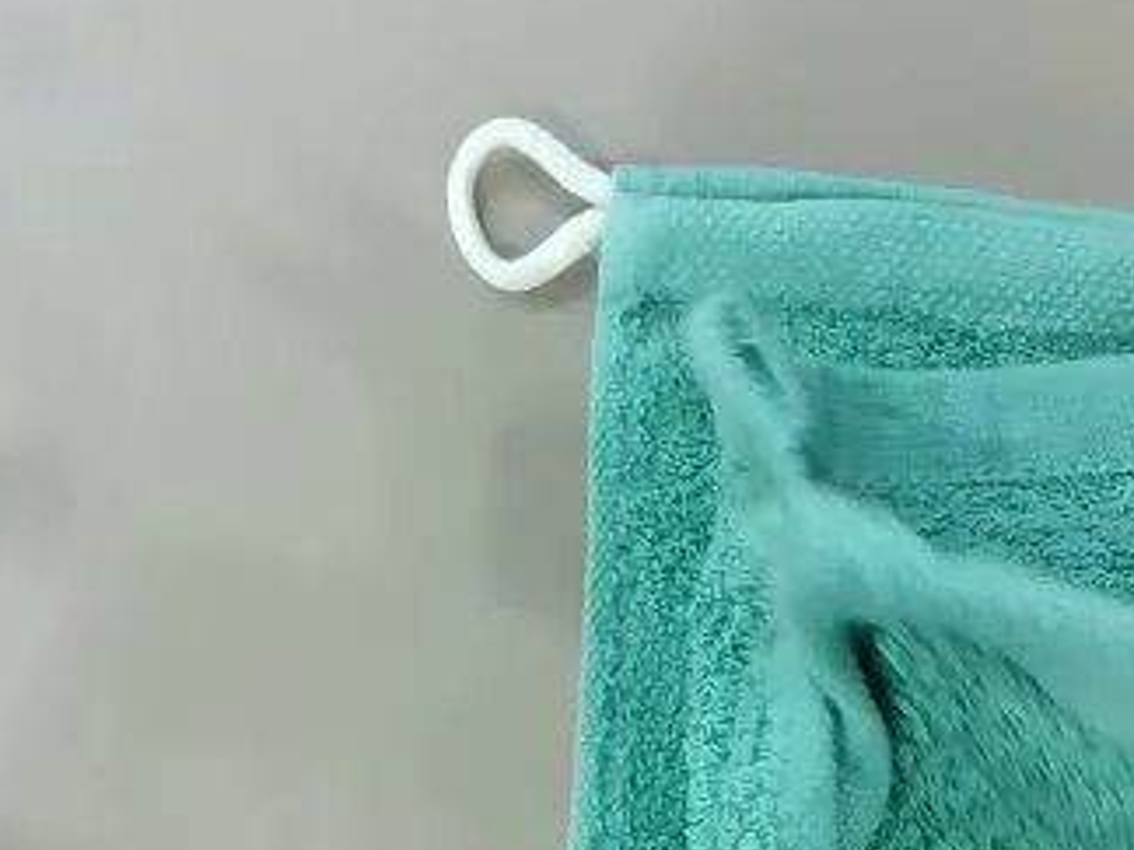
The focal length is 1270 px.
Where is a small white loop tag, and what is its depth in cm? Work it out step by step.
Position in the image: (519, 138)
Opposite edges: (476, 270), (565, 144)
Span in pixels = √((565 - 476)² + (270 - 144)²) = 154 px
True span ≈ 2.7 cm
Distance = focal length · true span / span in pixels = 1270 · 2.7 / 154 = 22.3 cm
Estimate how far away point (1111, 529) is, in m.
0.175
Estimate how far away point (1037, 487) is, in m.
0.176
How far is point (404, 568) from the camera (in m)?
0.220
